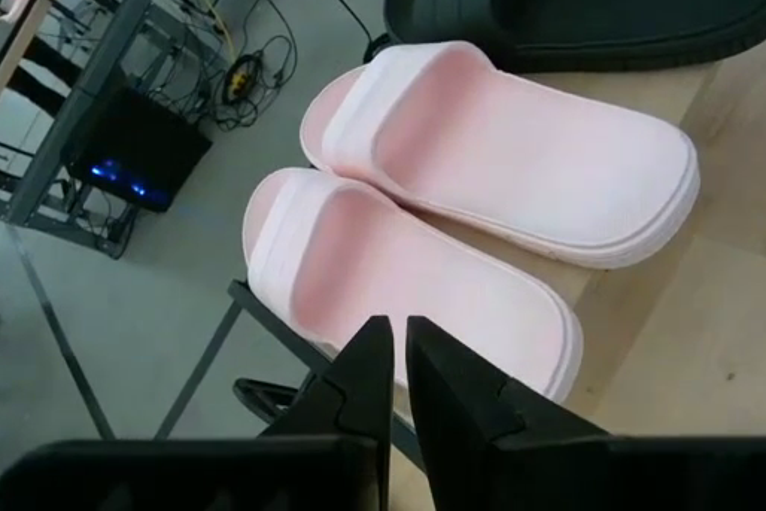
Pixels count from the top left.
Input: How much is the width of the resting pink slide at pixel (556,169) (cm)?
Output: Something like 8.5 centimeters.
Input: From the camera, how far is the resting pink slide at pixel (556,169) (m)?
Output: I'd estimate 0.237 meters.
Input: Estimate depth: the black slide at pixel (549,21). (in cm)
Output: Its depth is about 27.1 centimeters.
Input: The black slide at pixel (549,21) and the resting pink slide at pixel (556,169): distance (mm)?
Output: It comes to 96 millimeters.
